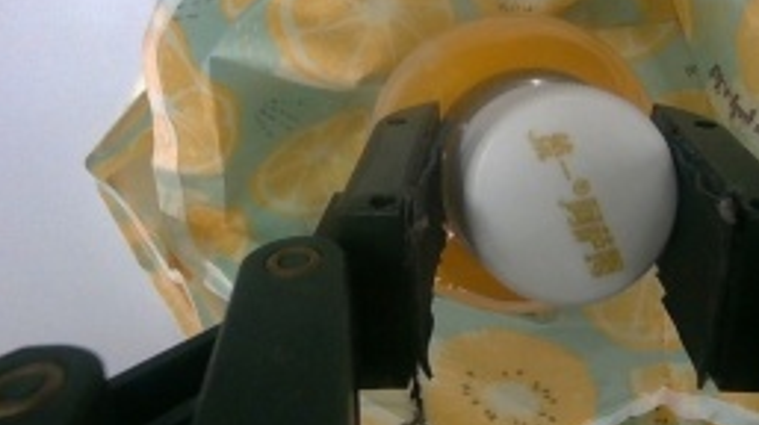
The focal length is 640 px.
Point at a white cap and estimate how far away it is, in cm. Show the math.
Pixel: (565, 190)
Edge pixels: (561, 78), (561, 305)
Span in pixels = 305 - 78 = 227 px
Real span ≈ 3.2 cm
Depth = focal length · real span / span in pixels = 640 · 3.2 / 227 = 9.0 cm
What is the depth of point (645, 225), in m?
0.090
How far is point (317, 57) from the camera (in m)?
0.154
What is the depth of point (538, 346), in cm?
17.7
